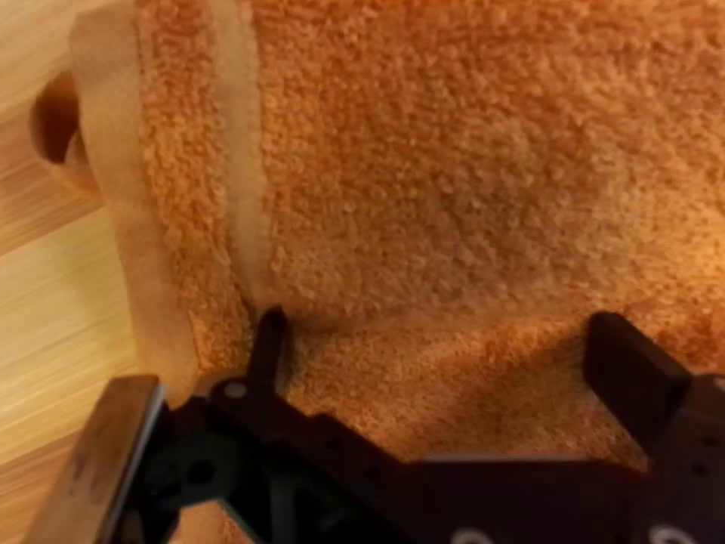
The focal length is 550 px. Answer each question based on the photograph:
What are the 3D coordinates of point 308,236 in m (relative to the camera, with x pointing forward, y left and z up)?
(0.141, 0.014, 0.009)

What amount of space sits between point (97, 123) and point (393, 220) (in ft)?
0.25

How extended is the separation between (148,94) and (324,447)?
9.1cm

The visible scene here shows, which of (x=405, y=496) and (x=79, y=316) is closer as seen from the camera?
(x=405, y=496)

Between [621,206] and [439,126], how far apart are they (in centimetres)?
5.0

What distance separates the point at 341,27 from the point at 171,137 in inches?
1.88

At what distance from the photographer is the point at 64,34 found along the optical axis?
13.5 cm

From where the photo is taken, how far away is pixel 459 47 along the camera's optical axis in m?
0.13

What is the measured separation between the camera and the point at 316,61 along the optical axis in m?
0.13

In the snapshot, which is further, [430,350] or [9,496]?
[9,496]

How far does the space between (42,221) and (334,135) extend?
86 millimetres

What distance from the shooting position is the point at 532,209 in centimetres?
13.9

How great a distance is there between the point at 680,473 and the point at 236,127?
4.41 inches

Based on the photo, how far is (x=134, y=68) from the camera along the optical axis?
12.8 cm

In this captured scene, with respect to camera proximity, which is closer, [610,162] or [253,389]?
[253,389]

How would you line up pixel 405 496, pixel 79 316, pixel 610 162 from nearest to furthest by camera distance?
pixel 405 496
pixel 610 162
pixel 79 316

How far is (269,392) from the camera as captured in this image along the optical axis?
0.11 metres

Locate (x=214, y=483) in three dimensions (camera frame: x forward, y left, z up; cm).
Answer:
(10.5, 2.8, -4.0)

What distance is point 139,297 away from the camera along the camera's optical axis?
14.9 centimetres

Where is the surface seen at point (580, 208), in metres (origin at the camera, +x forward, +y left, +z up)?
(0.139, -0.054, 0.016)

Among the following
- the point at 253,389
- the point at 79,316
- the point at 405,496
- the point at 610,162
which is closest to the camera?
the point at 405,496

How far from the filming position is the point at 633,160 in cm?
13.5

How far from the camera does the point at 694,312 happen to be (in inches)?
5.84
